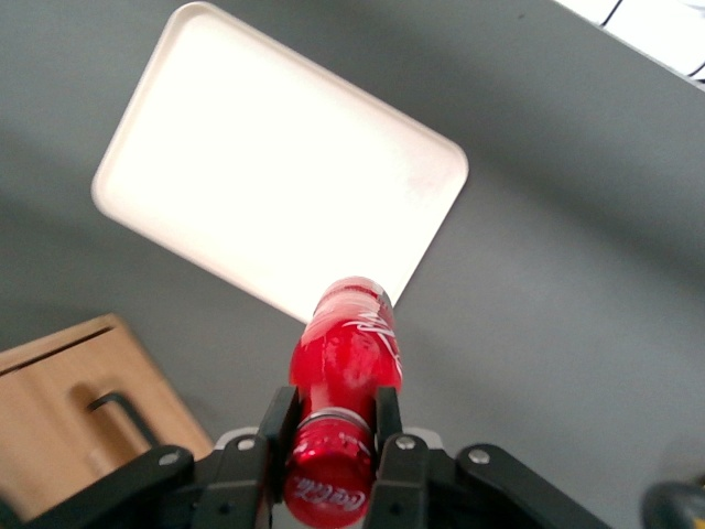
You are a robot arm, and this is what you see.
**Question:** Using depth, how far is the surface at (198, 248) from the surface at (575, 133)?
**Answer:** 473 millimetres.

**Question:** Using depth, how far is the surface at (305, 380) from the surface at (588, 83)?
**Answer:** 518 millimetres.

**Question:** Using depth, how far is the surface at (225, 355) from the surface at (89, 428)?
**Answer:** 162 millimetres.

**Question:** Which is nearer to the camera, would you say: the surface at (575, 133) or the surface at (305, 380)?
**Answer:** The surface at (305, 380).

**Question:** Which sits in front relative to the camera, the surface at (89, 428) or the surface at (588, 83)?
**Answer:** The surface at (89, 428).

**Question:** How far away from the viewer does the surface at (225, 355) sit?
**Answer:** 529 millimetres.

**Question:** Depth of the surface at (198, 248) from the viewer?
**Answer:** 512 millimetres.

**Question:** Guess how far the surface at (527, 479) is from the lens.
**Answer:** 92 millimetres.

